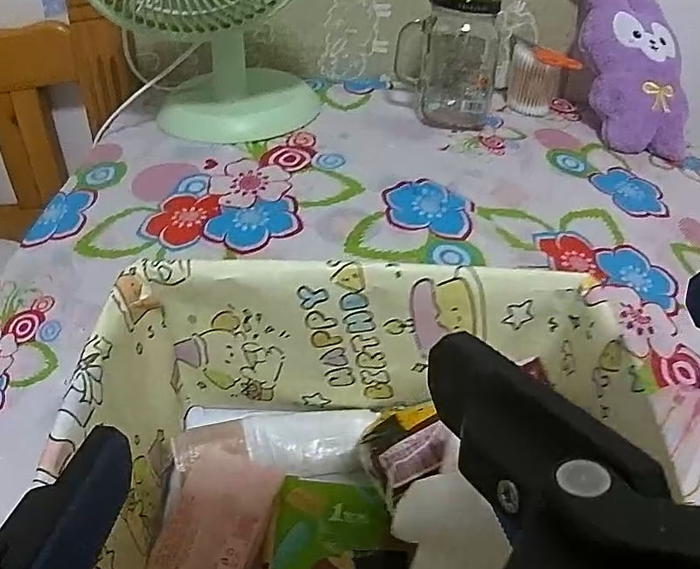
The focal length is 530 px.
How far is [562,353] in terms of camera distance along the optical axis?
21.8 centimetres

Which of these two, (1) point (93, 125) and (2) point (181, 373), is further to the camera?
(1) point (93, 125)

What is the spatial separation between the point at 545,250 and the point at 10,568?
389 mm

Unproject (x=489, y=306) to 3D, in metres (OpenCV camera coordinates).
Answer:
(0.057, 0.009, 0.213)

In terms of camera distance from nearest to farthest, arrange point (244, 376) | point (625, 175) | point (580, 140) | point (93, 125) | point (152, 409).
1. point (152, 409)
2. point (244, 376)
3. point (625, 175)
4. point (580, 140)
5. point (93, 125)

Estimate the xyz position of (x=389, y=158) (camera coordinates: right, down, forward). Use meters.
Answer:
(0.037, -0.115, 0.478)

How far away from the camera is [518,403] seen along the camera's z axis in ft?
0.259

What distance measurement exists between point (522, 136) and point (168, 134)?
37.2 centimetres

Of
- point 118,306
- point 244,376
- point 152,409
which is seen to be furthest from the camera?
point 244,376

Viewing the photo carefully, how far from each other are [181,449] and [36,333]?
0.157 meters

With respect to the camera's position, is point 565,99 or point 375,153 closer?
point 375,153

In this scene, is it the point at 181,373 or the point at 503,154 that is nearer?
the point at 181,373

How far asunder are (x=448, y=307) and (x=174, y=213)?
0.268 m

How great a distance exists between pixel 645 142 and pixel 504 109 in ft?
0.569

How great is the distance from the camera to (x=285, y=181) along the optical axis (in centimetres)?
44.1

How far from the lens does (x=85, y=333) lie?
0.986 ft

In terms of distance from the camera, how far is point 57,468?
13.4 centimetres

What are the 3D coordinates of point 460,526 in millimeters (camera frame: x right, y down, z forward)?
(34, 71, 144)

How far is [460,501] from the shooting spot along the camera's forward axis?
0.144m

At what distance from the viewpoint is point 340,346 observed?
22.2cm

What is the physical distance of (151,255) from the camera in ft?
1.188

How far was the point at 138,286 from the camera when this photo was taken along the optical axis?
0.197 meters

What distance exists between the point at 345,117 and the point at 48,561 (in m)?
0.531
